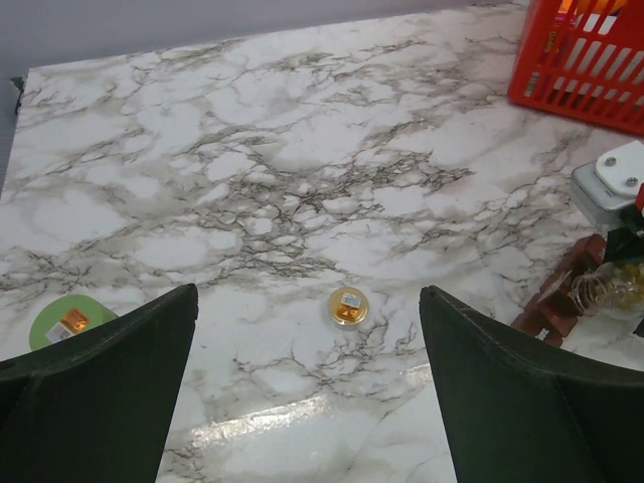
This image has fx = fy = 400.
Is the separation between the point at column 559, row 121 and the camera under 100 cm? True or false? true
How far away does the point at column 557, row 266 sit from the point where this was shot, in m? Roughly 0.396 m.
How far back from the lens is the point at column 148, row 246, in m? Depth: 0.422 m.
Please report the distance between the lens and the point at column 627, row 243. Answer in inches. It's about 12.7 in away.
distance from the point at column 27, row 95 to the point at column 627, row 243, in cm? Looks like 72.8 cm.
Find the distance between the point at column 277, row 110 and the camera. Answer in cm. I'd estimate 52.1 cm.
